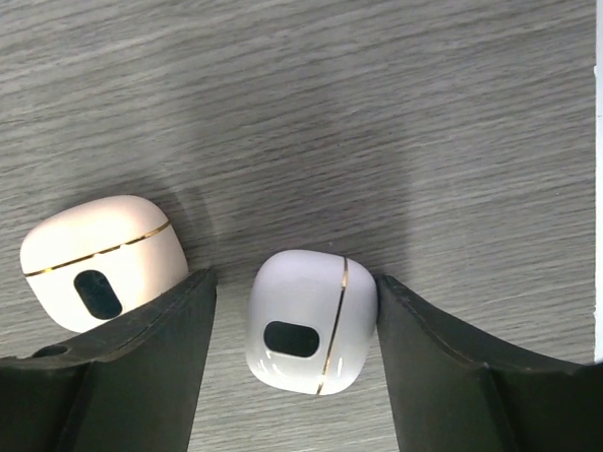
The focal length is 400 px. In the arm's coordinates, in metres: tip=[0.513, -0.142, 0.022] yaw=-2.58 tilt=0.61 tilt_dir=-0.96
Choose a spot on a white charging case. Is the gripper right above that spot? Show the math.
White charging case: pixel (108, 255)
Where the gripper would land: (293, 283)
Error right in the image ≈ -0.058 m
Error up in the image ≈ 0.017 m
Image right, in the arm's axes = (cos(yaw), sin(yaw)) = (cos(-2.58), sin(-2.58)) = (-0.846, -0.533)
Image up, in the arm's axes = (-sin(yaw), cos(yaw)) = (0.533, -0.846)
Move = error right × image right + error up × image up = -0.058 × (-0.846, -0.533) + 0.017 × (0.533, -0.846) = (0.058, 0.017) m
New position = tip + move = (0.513, -0.142) + (0.058, 0.017) = (0.571, -0.125) m
Length of the move = √(0.058² + 0.017²) = 0.060 m
Lined up (within 0.02 m)? 0.060 ≥ 0.02, so no
